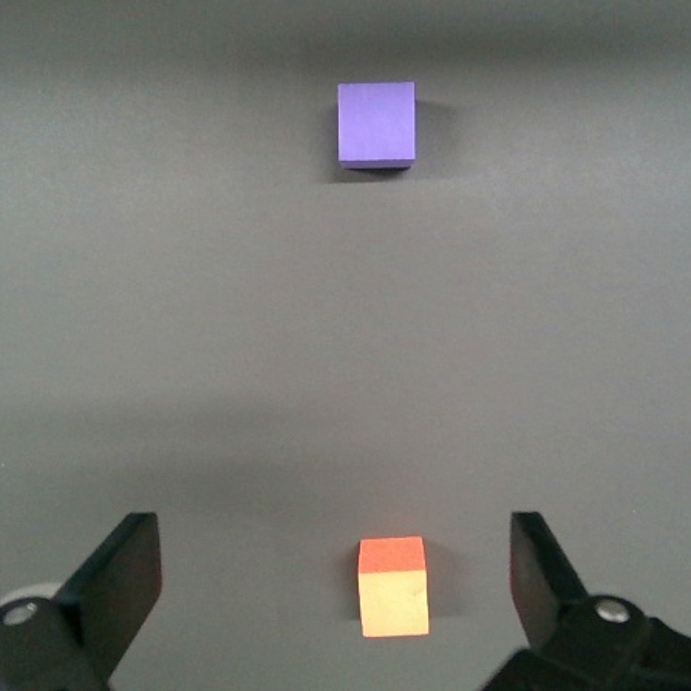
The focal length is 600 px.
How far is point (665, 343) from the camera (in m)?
0.55
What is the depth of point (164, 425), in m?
0.57
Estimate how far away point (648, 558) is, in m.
0.58
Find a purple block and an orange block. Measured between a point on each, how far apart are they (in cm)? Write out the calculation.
Purple block: pixel (376, 124), depth ≈ 47.4 cm
Orange block: pixel (393, 585), depth ≈ 52.5 cm
Offset in the image plane ≈ 38.9 cm
Depth offset = 52.5 − 47.4 = 5.1 cm
Distance = √(offset in the image plane² + depth offset²) = √(38.9² + 5.1²) = 39.2 cm
